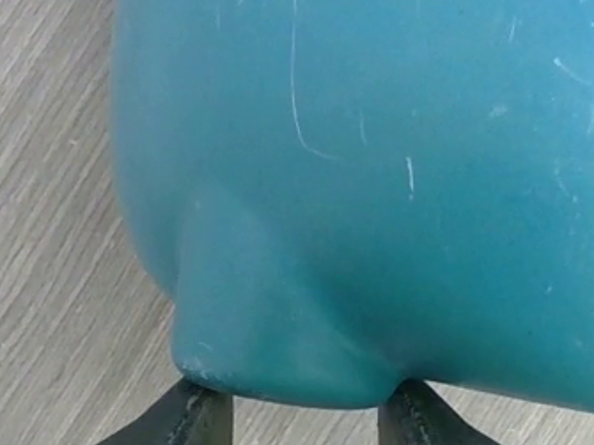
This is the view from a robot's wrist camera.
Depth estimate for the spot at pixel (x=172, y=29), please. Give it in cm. 11.3
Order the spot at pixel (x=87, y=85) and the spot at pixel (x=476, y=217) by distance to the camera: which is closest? spot at pixel (x=476, y=217)
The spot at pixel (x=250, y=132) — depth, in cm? 10.7
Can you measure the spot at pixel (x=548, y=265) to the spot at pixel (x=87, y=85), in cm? 24.6
